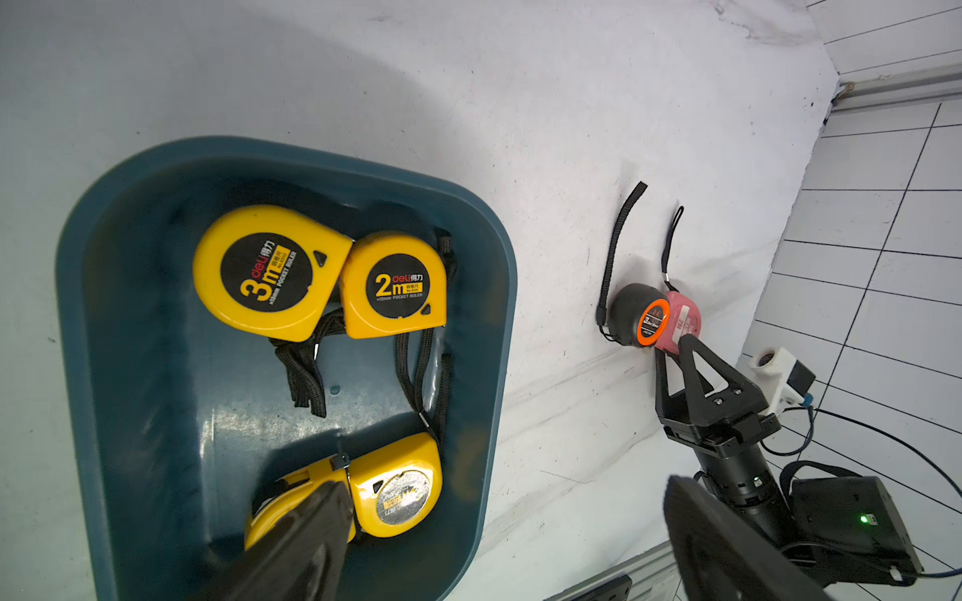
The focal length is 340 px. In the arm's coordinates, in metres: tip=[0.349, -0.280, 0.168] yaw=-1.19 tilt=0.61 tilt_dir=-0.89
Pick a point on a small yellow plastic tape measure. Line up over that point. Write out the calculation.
Small yellow plastic tape measure: pixel (268, 259)
Going straight down, the gripper lands at: (376, 343)
Gap right in the image: about -0.043 m
Gap up in the image: about 0.048 m
Image right, in the arm's axes = (cos(yaw), sin(yaw)) = (cos(-1.19), sin(-1.19)) = (0.372, -0.928)
Image up, in the arm's axes = (-sin(yaw), cos(yaw)) = (0.928, 0.372)
Move = gap right * image right + gap up * image up = -0.043 * (0.372, -0.928) + 0.048 * (0.928, 0.372) = (0.029, 0.058) m
New position = tip + move = (0.349, -0.280) + (0.029, 0.058) = (0.378, -0.222) m
Distance to move = sqrt(0.029^2 + 0.058^2) = 0.065 m
Lined up before moving (within 0.02 m)? 0.065 >= 0.02, so no
